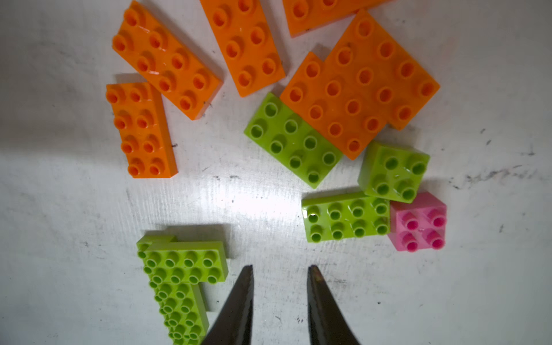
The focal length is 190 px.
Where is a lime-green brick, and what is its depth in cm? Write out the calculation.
Position in the image: (353, 214)
Endpoints: (303, 220), (389, 211)
Apparent span = √((389 - 303)² + (220 - 211)²) = 86 px
Physical span ≈ 6.0 cm
Depth = focal length × physical span / apparent span = 190 × 6.0 / 86 = 13.3 cm
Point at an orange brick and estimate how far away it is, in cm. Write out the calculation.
Position in the image: (144, 42)
Endpoints: (147, 79), (181, 43)
Apparent span = √((181 - 147)² + (79 - 43)²) = 50 px
Physical span ≈ 3.2 cm
Depth = focal length × physical span / apparent span = 190 × 3.2 / 50 = 12.2 cm
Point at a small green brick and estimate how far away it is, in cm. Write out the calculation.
Position in the image: (277, 128)
Endpoints: (256, 111), (330, 170)
Apparent span = √((330 - 256)² + (170 - 111)²) = 95 px
Physical span ≈ 6.2 cm
Depth = focal length × physical span / apparent span = 190 × 6.2 / 95 = 12.4 cm
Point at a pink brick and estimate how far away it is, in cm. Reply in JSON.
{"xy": [418, 219], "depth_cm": 13.4}
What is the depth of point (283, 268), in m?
0.181
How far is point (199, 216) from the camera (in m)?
0.169
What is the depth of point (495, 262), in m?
0.167
